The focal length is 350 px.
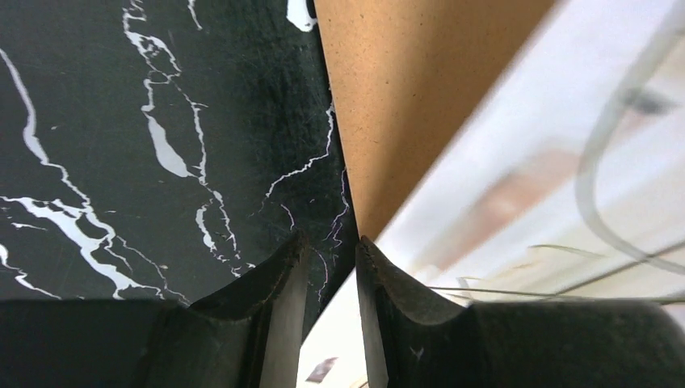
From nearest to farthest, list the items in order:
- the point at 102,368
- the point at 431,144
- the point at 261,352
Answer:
the point at 102,368 < the point at 261,352 < the point at 431,144

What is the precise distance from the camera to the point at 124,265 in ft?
0.54

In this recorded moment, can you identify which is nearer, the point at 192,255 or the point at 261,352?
the point at 261,352

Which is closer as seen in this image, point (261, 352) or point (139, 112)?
point (261, 352)

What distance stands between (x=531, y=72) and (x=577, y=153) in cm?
5.2

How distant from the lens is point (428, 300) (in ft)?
0.26

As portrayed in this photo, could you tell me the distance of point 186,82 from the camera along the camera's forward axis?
0.380 ft

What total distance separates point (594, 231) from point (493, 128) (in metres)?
0.10

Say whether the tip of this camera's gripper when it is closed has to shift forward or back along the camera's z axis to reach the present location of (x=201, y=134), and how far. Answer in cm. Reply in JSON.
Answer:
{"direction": "back", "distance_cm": 2.2}

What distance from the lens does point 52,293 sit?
0.557ft

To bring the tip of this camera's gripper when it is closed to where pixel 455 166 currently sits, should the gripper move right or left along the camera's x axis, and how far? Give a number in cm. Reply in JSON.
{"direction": "right", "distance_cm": 5.3}

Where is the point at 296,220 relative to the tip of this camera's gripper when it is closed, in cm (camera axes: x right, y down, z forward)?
(-1.5, -0.7, 1.0)

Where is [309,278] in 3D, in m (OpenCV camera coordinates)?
(-0.014, 0.043, 0.186)

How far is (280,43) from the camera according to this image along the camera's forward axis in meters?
0.11

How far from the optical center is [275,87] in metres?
0.12

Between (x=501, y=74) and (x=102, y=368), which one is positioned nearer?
(x=102, y=368)

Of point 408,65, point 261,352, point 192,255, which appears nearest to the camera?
point 261,352

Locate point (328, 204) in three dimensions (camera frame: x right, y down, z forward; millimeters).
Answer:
(-3, 3, 156)

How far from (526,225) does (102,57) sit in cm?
19.3

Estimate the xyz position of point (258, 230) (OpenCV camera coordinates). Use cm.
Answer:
(-3.5, 1.5, 16.1)

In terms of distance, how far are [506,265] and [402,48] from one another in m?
0.14

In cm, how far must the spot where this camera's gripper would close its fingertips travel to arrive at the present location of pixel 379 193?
2.9

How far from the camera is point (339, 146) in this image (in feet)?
0.45

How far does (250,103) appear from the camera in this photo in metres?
0.12

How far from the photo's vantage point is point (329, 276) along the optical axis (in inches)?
7.34

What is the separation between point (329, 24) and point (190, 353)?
10.0 centimetres

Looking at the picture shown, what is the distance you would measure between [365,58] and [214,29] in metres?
0.05
